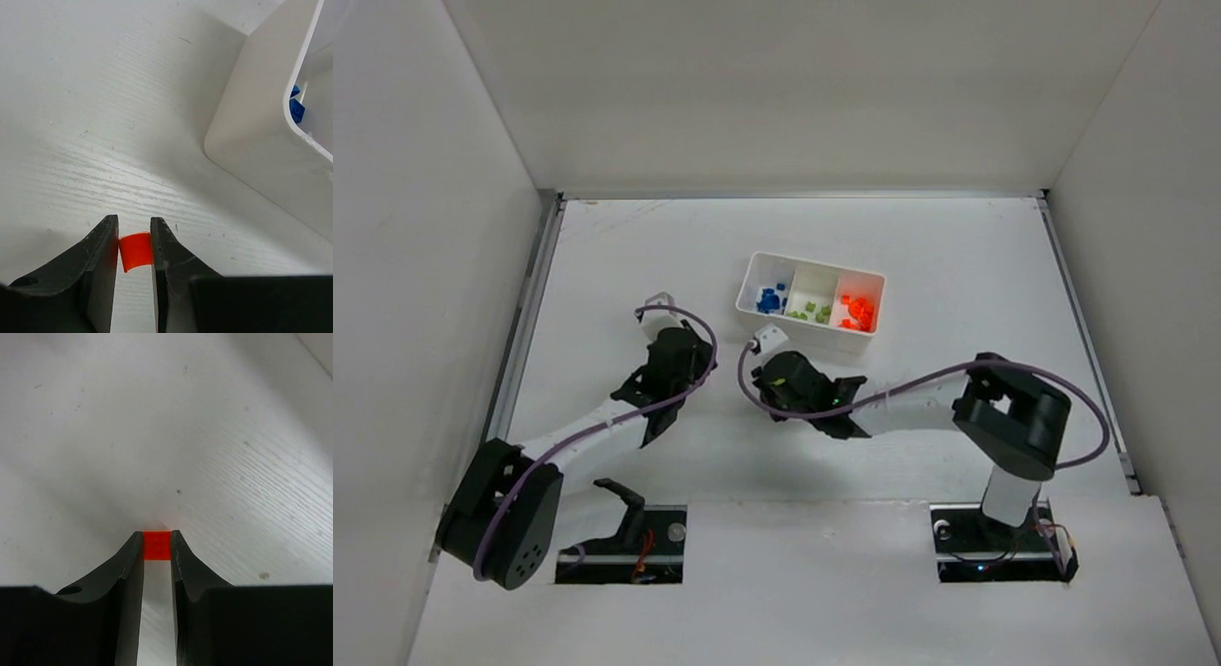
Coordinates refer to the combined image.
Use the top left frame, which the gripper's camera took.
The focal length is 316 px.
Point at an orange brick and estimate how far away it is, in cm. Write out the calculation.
Pixel: (135, 253)
Endpoints: (133, 234), (139, 266)
Apparent size = sqrt((139 - 133)^2 + (266 - 234)^2) = 33 px
Physical size ≈ 1.5 cm
Depth = focal length * physical size / apparent size = 316 * 1.5 / 33 = 14.4 cm
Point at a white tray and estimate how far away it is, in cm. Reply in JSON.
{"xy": [258, 148], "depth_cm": 19.4}
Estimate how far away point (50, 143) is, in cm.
19.7
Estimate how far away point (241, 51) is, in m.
0.27
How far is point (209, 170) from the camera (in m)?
0.25
